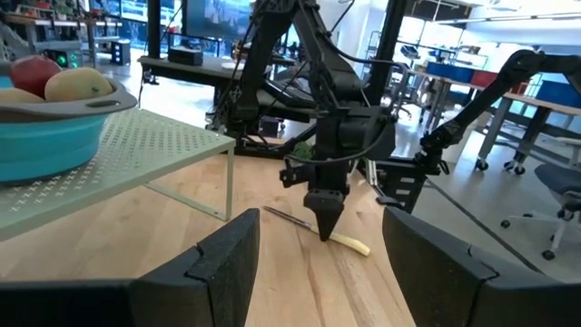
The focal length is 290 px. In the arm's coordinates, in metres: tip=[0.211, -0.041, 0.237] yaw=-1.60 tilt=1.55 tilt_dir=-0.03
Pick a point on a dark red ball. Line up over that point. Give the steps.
Dark red ball: pixel (32, 71)
Going straight down, the gripper lands: below the picture
Offset right in the picture ~ -0.289 m
Offset up in the picture ~ 0.224 m
Picture right, in the arm's axes = (cos(yaw), sin(yaw)) = (cos(-1.60), sin(-1.60)) = (-0.029, -1.000)
Picture up, in the arm's axes = (-sin(yaw), cos(yaw)) = (1.000, -0.029)
Move = offset right * picture right + offset up * picture up = -0.289 * (-0.029, -1.000) + 0.224 * (1.000, -0.029) = (0.232, 0.283) m
Goal = tip + move = (0.211, -0.041) + (0.232, 0.283) = (0.443, 0.242) m
Length of the move = sqrt(0.232**2 + 0.283**2) = 0.366 m
Lined up already (within 0.02 m)? 0.366 >= 0.02, so no
